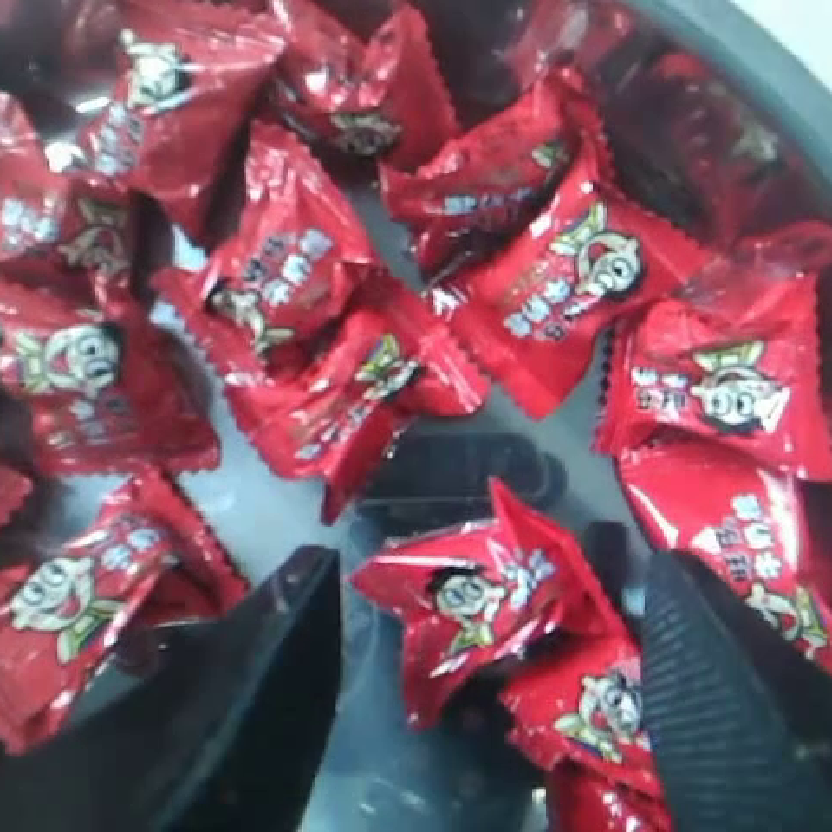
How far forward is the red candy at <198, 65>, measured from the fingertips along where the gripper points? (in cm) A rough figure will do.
4

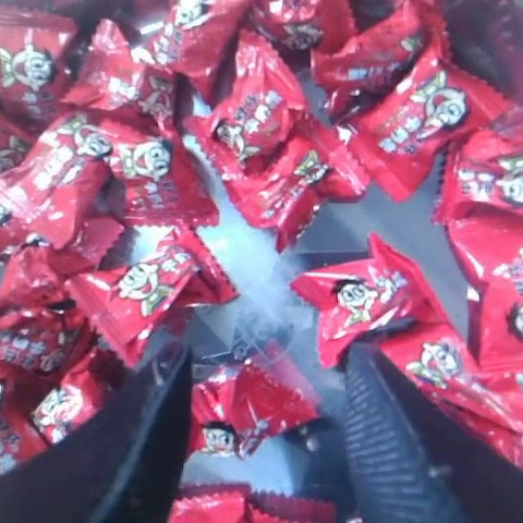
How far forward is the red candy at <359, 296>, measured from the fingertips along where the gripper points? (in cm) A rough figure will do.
3

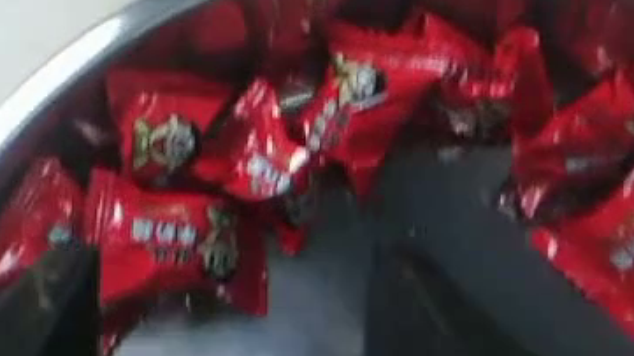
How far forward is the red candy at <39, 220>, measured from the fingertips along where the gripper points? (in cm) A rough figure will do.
7

